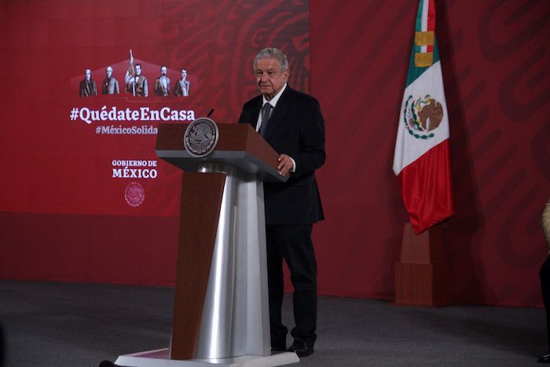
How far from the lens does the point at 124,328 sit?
9.32m

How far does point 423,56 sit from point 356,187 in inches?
52.1

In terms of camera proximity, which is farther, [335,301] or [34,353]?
[335,301]

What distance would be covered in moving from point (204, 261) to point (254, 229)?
1.62 ft

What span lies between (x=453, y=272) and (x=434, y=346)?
3.70 m

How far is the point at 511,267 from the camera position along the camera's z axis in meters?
11.8

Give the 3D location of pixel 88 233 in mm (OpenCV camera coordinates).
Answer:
(-1634, 433, 13922)

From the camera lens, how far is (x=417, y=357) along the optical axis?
25.4 feet

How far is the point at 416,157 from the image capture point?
1174 centimetres

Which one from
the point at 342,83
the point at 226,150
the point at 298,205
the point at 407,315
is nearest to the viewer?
the point at 226,150

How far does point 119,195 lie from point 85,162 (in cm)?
47

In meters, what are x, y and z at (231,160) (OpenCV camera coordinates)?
(-0.16, -0.09, 5.94)

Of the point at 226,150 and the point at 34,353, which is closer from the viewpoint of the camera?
the point at 226,150

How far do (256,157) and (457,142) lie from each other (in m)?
6.14

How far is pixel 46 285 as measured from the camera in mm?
13391

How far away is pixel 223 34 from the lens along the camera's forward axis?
1323 cm

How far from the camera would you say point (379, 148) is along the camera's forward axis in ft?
40.7

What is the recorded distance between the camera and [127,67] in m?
13.7

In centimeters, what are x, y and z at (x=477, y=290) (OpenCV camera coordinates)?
(151, 80, 1188)

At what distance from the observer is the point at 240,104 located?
13.1 m

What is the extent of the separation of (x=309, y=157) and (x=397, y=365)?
1.04 meters

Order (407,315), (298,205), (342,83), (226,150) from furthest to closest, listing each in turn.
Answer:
1. (342,83)
2. (407,315)
3. (298,205)
4. (226,150)

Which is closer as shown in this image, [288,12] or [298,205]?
[298,205]
